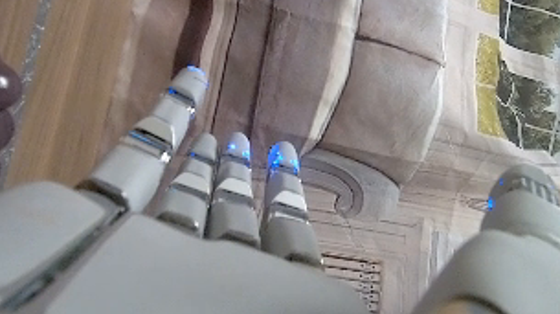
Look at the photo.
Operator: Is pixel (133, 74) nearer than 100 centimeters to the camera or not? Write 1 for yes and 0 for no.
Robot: 1
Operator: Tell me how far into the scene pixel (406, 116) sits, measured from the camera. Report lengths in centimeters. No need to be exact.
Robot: About 57 centimeters.
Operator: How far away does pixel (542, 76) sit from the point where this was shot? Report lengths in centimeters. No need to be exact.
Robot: About 72 centimeters.
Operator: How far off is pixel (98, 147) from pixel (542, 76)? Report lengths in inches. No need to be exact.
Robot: About 29 inches.
